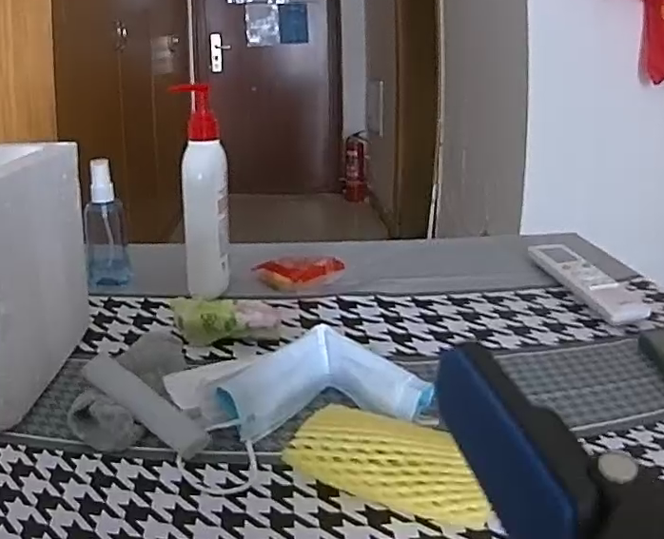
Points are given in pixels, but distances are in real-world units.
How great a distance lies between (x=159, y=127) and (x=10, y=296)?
2660 mm

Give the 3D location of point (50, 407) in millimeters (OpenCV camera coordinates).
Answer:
(-182, 99, 352)

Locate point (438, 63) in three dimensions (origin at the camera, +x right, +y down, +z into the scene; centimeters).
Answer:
(44.1, -78.5, 217.1)

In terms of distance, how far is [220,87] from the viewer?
12.425 ft

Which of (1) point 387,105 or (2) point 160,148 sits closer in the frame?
(2) point 160,148

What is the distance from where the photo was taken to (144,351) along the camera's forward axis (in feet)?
1.252

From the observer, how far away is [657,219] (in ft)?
5.113

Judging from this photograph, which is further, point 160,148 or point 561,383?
point 160,148

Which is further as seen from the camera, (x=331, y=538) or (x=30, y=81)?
(x=30, y=81)

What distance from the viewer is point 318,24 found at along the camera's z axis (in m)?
3.710

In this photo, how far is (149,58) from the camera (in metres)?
2.516

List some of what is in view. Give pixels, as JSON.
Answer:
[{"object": "yellow foam net", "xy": [388, 467]}]

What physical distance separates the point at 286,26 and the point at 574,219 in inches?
110.58

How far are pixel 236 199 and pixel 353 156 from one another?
0.840 meters

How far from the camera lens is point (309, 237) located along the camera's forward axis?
3.187 metres

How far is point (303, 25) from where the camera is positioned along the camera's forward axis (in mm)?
3704

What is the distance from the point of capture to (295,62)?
3784 mm

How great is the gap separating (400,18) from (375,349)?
2618 millimetres
